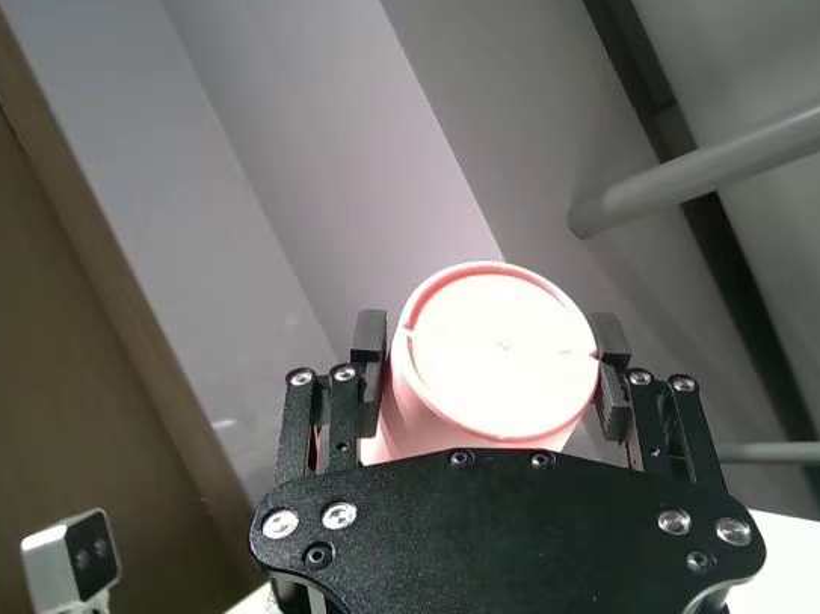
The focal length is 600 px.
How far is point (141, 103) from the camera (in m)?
1.005
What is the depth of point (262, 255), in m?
1.044
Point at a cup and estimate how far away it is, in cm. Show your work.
Location: (496, 367)
Endpoints: (389, 364), (598, 350)
Size in pixels = √((598 − 389)² + (364 − 350)²) = 209 px
Real size ≈ 5.6 cm
Distance from the camera = focal length × real size ÷ size in pixels = 600 × 5.6 ÷ 209 = 16.1 cm
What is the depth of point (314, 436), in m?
0.139
